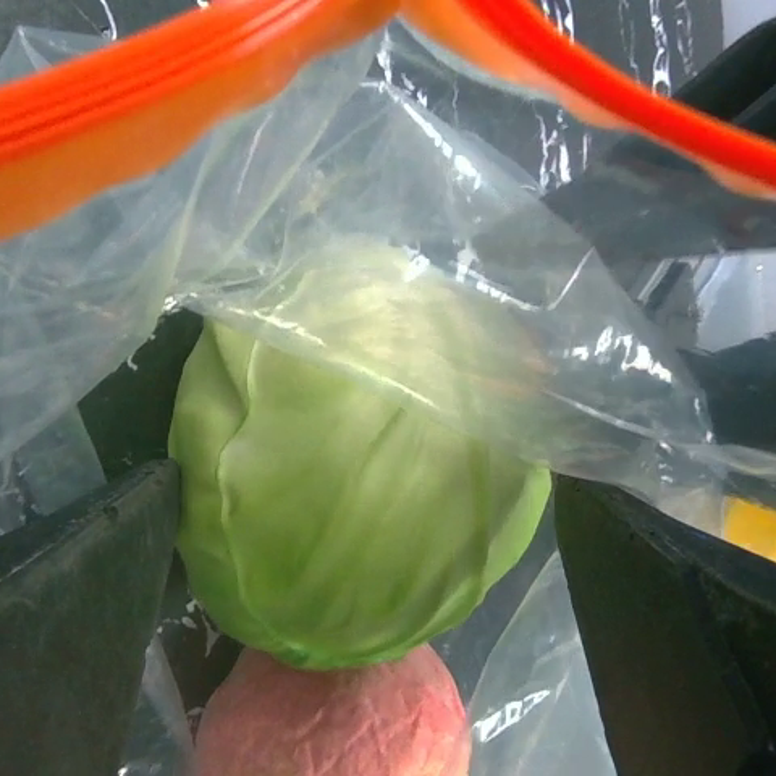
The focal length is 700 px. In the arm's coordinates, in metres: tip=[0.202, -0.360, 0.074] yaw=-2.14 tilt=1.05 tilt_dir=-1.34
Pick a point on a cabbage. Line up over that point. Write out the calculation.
Cabbage: pixel (361, 513)
Spot straight below the gripper: (364, 477)
Error right in the picture ≈ -0.015 m
Error up in the picture ≈ 0.000 m
Picture right, in the arm's axes = (cos(yaw), sin(yaw)) = (cos(-2.14), sin(-2.14)) = (-0.539, -0.842)
Picture up, in the arm's axes = (-sin(yaw), cos(yaw)) = (0.842, -0.539)
Move = error right * picture right + error up * picture up = -0.015 * (-0.539, -0.842) + 0.000 * (0.842, -0.539) = (0.008, 0.013) m
Target = tip + move = (0.202, -0.360) + (0.008, 0.013) = (0.210, -0.347) m
Distance to move = sqrt(0.008^2 + 0.013^2) = 0.015 m
Lined up to begin with (within 0.02 m)? 0.015 < 0.02, so yes
